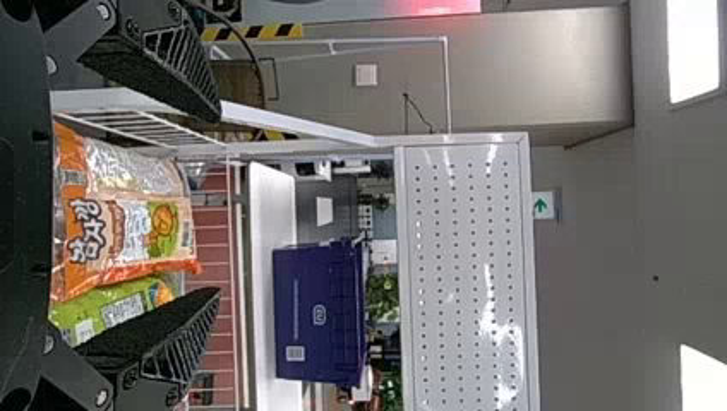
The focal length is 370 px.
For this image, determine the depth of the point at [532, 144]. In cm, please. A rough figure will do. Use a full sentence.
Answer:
From where the picture was taken, the point at [532, 144] is about 281 cm away.
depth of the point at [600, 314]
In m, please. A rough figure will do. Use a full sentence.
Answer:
The distance from the camera to the point at [600, 314] is 2.49 m.
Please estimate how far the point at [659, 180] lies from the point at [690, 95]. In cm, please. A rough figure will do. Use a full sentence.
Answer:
The direct distance between the point at [659, 180] and the point at [690, 95] works out to 44 cm.
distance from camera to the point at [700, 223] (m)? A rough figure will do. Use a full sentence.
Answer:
The point at [700, 223] is at a depth of 1.69 m.
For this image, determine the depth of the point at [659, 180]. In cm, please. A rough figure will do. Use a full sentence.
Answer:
The camera sees the point at [659, 180] at a depth of 195 cm.
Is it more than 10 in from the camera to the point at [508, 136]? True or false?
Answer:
True.
